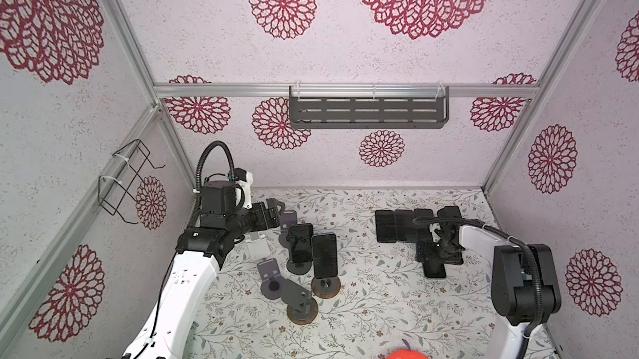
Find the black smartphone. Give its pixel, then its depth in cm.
(386, 230), 110.2 cm
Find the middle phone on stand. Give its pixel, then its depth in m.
(326, 255), 0.878 m
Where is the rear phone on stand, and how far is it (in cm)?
(301, 236), 106.9 cm
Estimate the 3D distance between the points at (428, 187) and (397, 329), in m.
0.623
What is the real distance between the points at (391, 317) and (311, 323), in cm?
23.5
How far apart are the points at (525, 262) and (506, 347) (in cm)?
16.8
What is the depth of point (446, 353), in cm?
84.2
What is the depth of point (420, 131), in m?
1.098
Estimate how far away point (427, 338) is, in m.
0.868
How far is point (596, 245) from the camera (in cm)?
78.5
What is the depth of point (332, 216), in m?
1.153
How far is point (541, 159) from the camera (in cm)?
99.1
